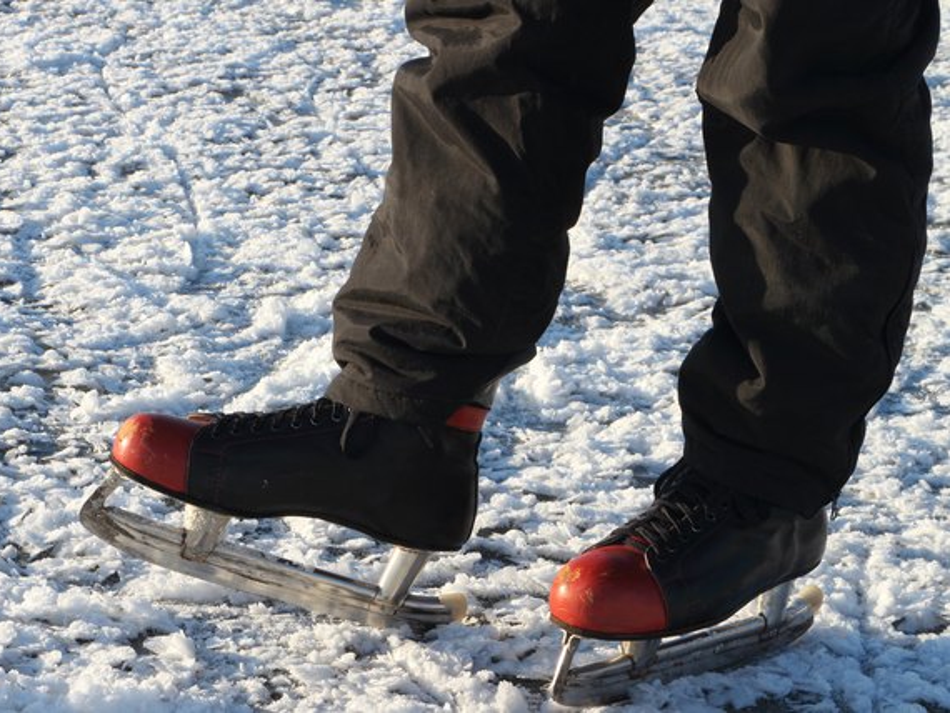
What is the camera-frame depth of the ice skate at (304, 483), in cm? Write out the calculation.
Edge pixels: (93, 491), (471, 531)
Actual size parallel to the image plane ≈ 30.1 cm
Size in pixels = sqrt((471 - 93)^2 + (531 - 491)^2) = 380 px
Focal length ≈ 3590 px
Depth = focal length * actual size / size in pixels = 3590 * 30.1 / 380 = 284.4 cm
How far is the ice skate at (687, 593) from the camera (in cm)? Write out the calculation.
Edge pixels: (548, 602), (829, 520)
Actual size parallel to the image plane ≈ 22.6 cm
Size in pixels = sqrt((829 - 548)^2 + (602 - 520)^2) = 293 px
Depth = focal length * actual size / size in pixels = 3590 * 22.6 / 293 = 276.9 cm
